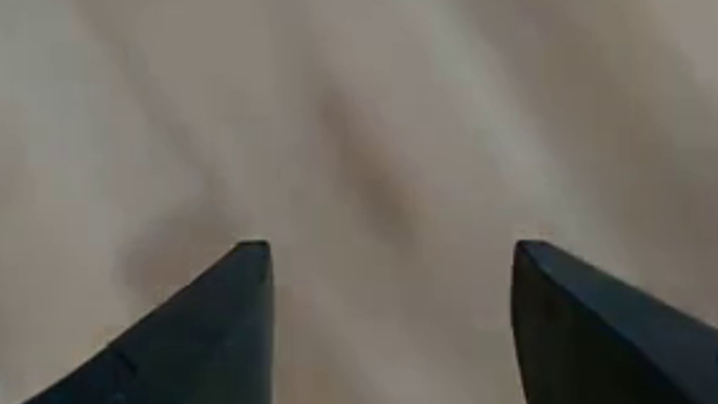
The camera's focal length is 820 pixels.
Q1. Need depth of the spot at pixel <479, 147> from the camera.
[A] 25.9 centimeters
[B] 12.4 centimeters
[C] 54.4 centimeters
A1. [A]

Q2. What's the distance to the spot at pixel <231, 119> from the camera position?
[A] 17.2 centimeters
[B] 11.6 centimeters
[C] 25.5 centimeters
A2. [C]

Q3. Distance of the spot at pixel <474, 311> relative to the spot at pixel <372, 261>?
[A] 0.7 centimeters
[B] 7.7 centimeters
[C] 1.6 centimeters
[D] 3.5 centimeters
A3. [D]

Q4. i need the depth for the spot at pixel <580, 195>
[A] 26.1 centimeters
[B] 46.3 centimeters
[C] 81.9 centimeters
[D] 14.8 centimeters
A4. [A]

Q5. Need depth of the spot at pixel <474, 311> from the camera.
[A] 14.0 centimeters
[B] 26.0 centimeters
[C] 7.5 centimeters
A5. [B]

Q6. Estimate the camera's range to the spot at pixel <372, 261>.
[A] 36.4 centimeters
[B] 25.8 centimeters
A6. [B]

